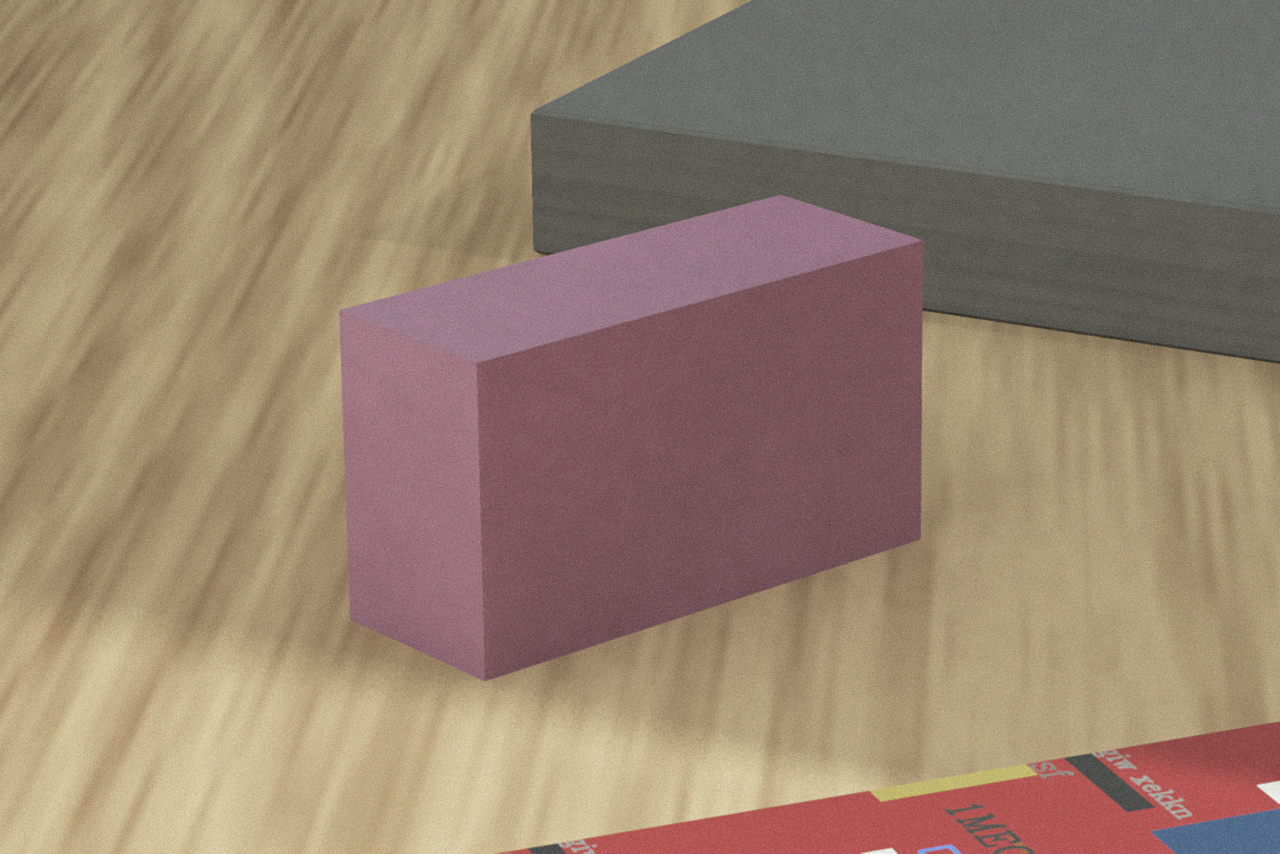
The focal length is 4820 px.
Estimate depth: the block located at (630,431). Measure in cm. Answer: 69.4
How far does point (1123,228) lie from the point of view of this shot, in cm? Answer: 82.1
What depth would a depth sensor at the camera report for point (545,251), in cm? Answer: 87.8
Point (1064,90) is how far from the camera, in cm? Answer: 87.7
